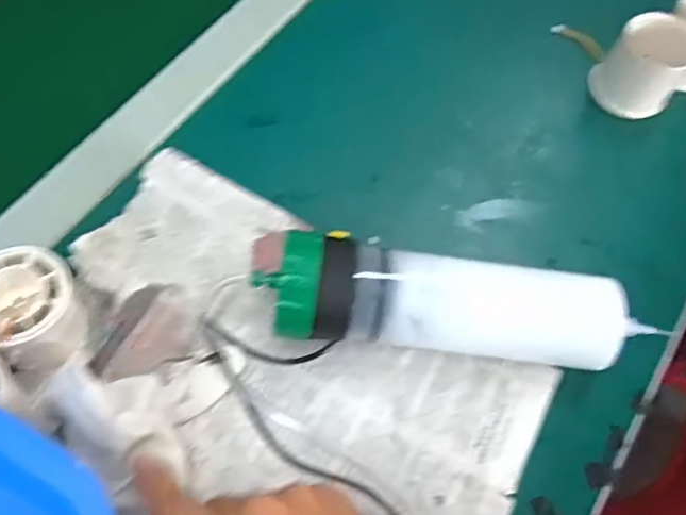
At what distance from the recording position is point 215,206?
0.411 metres

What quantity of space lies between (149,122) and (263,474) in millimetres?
251

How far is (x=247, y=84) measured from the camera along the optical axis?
0.481m

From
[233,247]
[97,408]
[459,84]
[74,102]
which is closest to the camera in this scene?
[97,408]

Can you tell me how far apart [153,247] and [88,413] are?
0.394 feet

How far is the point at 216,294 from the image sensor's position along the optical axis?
0.397 metres

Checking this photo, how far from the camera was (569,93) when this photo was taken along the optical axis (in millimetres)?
504

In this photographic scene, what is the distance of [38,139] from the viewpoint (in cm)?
53.3

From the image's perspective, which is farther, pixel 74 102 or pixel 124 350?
pixel 74 102

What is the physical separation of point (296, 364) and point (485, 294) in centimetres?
11.5

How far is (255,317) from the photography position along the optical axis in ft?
1.291

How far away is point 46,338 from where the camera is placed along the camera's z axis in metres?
0.346

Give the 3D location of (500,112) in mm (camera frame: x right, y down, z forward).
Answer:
(116, -107, 490)

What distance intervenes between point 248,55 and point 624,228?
295 mm

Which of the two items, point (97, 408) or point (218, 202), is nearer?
point (97, 408)

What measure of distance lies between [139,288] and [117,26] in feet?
1.222

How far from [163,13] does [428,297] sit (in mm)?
540

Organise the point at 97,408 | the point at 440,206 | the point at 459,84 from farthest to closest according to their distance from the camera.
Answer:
the point at 459,84
the point at 440,206
the point at 97,408

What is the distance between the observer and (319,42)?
500mm

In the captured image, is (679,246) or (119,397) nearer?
(119,397)

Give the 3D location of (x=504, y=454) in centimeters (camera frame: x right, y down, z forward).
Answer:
(8.9, 10.9, 36.7)

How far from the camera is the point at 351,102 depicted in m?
0.486

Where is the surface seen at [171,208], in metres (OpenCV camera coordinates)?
(-0.108, -0.031, 0.407)
